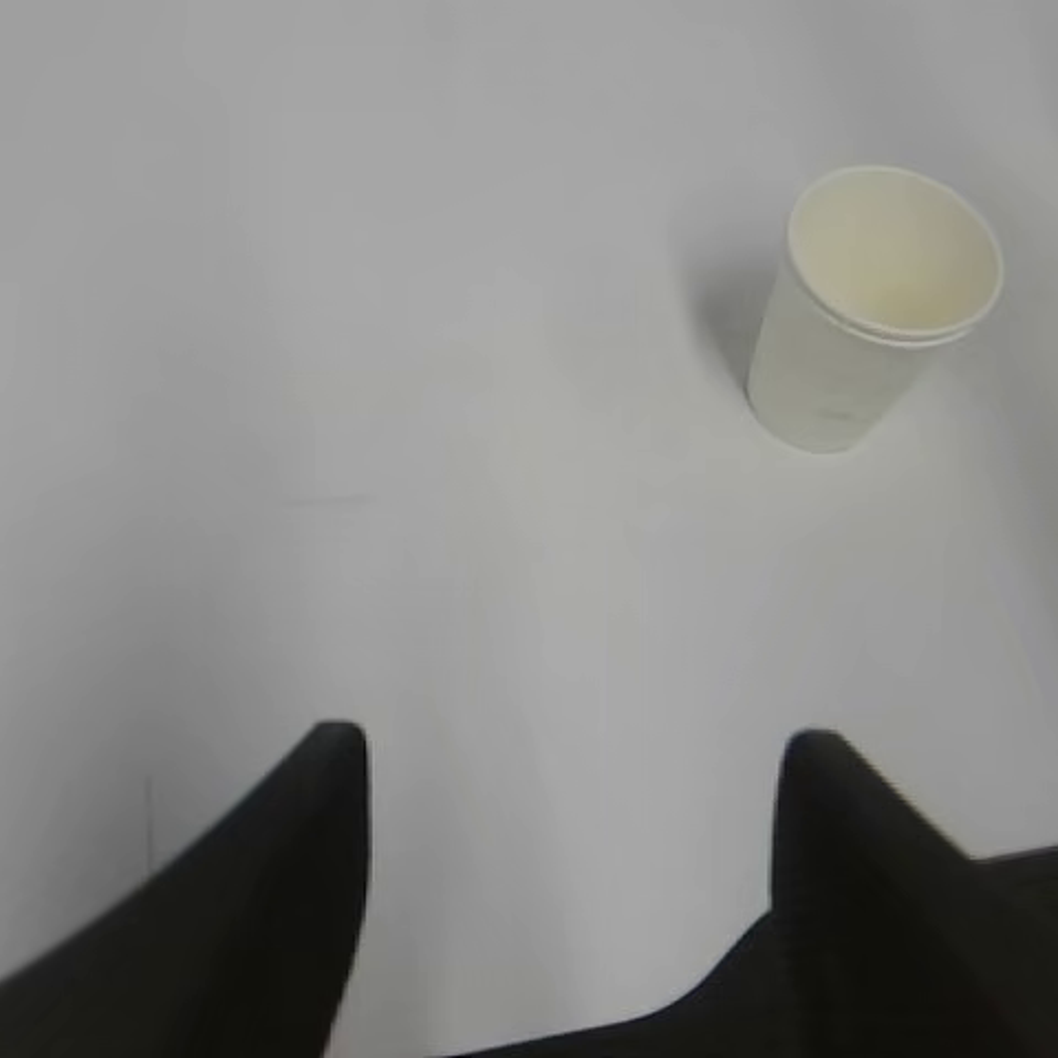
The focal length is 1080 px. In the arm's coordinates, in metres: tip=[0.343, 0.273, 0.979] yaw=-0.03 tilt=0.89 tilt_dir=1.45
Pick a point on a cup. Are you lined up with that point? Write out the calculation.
Cup: pixel (889, 274)
Where the gripper would land if lowered vertically: (491, 975)
Offset right in the image: about 0.124 m
Offset up in the image: about 0.217 m
Image right, in the arm's axes = (cos(yaw), sin(yaw)) = (cos(-0.03), sin(-0.03)) = (1.000, -0.030)
Image up, in the arm's axes = (-sin(yaw), cos(yaw)) = (0.030, 1.000)
Move = offset right * image right + offset up * image up = 0.124 * (1.000, -0.030) + 0.217 * (0.030, 1.000) = (0.131, 0.213) m
Goal = tip + move = (0.343, 0.273) + (0.131, 0.213) = (0.474, 0.486) m
Length of the move = sqrt(0.131^2 + 0.213^2) = 0.250 m
Lined up (within 0.02 m)? 0.250 >= 0.02, so no
